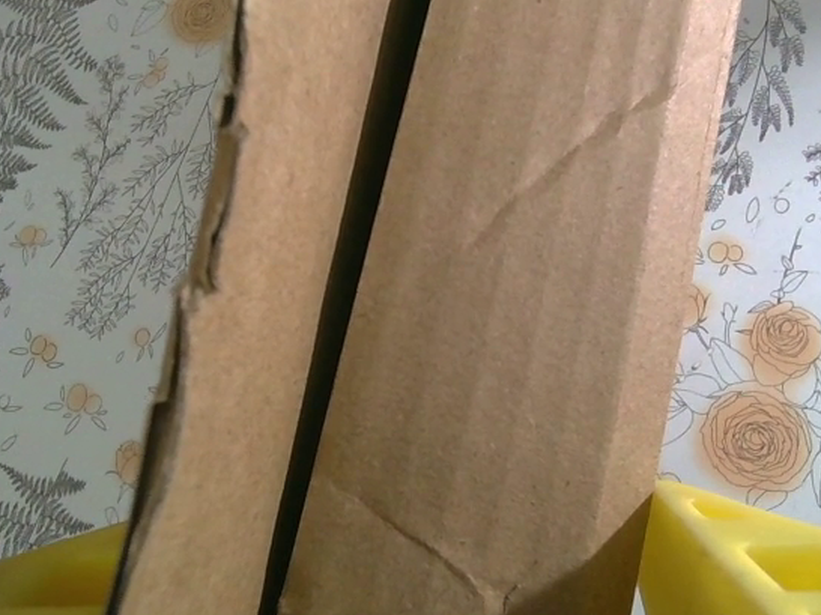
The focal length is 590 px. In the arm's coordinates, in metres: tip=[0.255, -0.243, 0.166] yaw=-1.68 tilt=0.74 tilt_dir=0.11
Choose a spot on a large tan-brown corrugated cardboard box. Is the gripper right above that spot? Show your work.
Large tan-brown corrugated cardboard box: at (474, 522)
Spot straight below the gripper: (444, 516)
Gap right in the image ~ 0.007 m
Gap up in the image ~ 0.001 m
Image right, in the arm's axes = (cos(yaw), sin(yaw)) = (cos(-1.68), sin(-1.68)) = (-0.109, -0.994)
Image up, in the arm's axes = (-sin(yaw), cos(yaw)) = (0.994, -0.109)
Move = gap right * image right + gap up * image up = 0.007 * (-0.109, -0.994) + 0.001 * (0.994, -0.109) = (0.000, -0.007) m
Goal = tip + move = (0.255, -0.243) + (0.000, -0.007) = (0.255, -0.250) m
Length of the move = sqrt(0.000**2 + (-0.007)**2) = 0.007 m
Lined up (within 0.02 m)? 0.007 < 0.02, so yes
